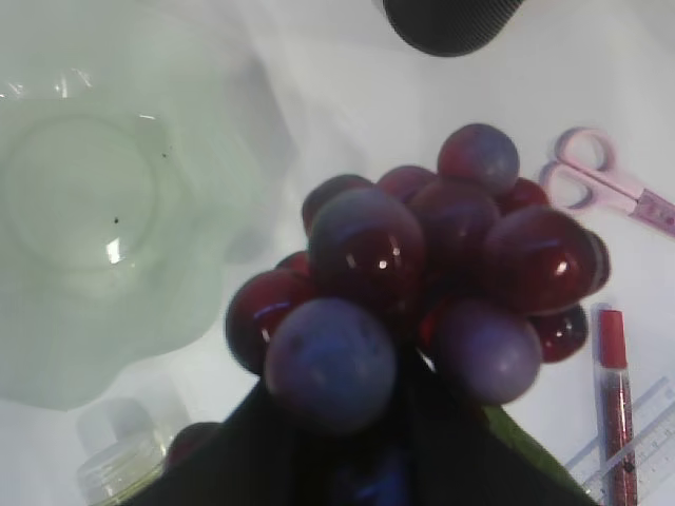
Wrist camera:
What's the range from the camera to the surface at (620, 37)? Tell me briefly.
It's 31.1 cm away.
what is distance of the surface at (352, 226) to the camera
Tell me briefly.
Roughly 8.9 cm from the viewpoint.
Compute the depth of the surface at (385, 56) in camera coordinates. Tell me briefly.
30.9 cm.
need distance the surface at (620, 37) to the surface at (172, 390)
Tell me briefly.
Around 33.8 cm.
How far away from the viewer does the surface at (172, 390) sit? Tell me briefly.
30.7 cm.
